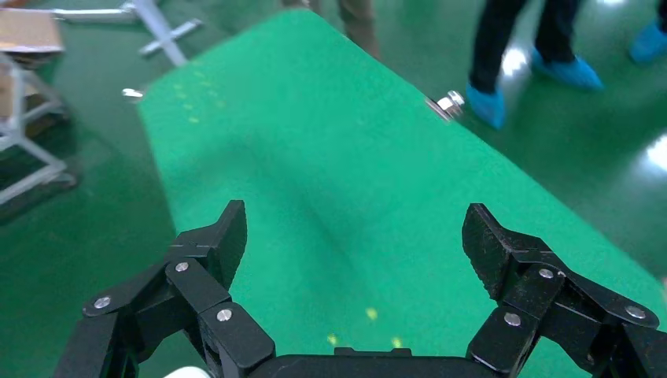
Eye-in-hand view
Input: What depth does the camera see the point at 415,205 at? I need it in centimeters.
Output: 58.9 centimeters
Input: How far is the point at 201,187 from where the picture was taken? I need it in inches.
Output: 28.8 inches
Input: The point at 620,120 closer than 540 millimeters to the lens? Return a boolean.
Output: False
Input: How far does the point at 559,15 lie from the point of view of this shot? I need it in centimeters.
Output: 117.6 centimeters
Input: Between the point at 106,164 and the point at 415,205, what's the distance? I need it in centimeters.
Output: 166.6 centimeters
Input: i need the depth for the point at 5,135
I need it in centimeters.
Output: 144.6 centimeters
